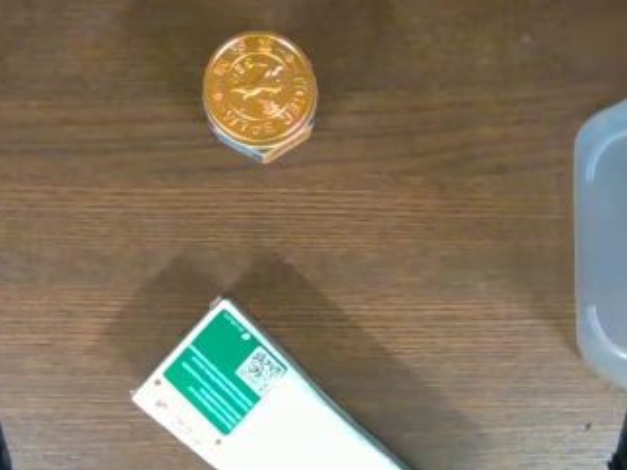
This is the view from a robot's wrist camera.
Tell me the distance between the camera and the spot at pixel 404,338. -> The camera is 26.7 centimeters from the spot at pixel 404,338.
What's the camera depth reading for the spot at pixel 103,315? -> Estimated at 26.3 centimeters.
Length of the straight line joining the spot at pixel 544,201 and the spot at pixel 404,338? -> Best guess: 8.4 centimeters.
